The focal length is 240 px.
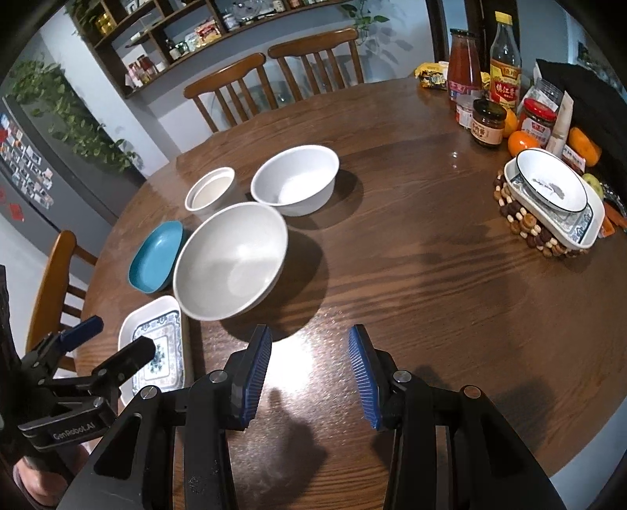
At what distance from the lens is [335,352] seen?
21.4 cm

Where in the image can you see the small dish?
(551, 187)

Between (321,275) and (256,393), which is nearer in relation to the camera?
(256,393)

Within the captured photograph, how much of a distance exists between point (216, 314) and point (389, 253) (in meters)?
0.190

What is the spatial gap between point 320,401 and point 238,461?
0.368 feet

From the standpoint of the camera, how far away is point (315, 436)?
0.179 metres

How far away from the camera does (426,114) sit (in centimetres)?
36.4

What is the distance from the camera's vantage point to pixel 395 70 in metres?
1.028

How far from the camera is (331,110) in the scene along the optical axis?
452 mm

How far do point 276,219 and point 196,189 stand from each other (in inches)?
7.01

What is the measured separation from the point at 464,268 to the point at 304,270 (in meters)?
0.175

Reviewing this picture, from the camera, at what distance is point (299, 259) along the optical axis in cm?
27.8

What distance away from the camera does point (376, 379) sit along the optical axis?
77 mm

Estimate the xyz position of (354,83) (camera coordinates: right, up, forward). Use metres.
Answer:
(0.248, 1.058, 1.068)

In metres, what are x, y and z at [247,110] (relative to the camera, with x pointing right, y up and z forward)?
(-0.340, 0.840, 1.049)

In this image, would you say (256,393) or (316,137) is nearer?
(256,393)

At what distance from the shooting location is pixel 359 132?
37.8 centimetres

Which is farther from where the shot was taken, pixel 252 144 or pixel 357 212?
pixel 252 144
